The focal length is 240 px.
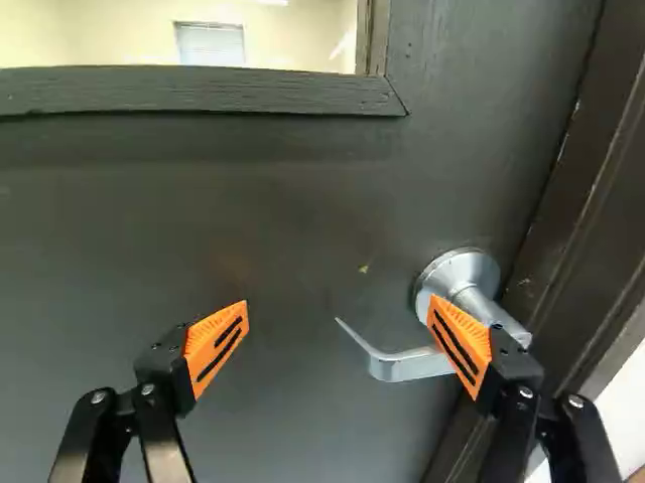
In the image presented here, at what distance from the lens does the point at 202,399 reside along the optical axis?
0.22 meters

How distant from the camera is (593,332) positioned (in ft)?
0.60

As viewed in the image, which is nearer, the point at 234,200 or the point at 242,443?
the point at 234,200

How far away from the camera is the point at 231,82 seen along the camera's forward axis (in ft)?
0.41

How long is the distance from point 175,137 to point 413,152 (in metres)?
0.15

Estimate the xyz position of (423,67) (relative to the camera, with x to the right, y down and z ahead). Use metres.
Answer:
(0.055, -0.111, 0.143)

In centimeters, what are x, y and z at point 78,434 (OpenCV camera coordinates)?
(-9.4, 6.7, 8.5)

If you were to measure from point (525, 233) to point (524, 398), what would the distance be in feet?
0.55

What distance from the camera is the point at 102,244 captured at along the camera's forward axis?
0.490 feet

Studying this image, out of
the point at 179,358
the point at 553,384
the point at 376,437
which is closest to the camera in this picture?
the point at 179,358

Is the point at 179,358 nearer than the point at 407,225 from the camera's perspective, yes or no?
Yes

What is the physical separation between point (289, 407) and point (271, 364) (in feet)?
0.23

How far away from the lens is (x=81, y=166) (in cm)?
13.0

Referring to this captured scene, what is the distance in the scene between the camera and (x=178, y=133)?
133 mm

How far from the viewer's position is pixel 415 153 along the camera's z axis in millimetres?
165

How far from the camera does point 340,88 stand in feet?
0.44

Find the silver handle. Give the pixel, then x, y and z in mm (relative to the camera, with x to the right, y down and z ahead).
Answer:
[408, 365], at (50, 74, 157)

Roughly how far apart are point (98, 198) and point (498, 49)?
260 mm
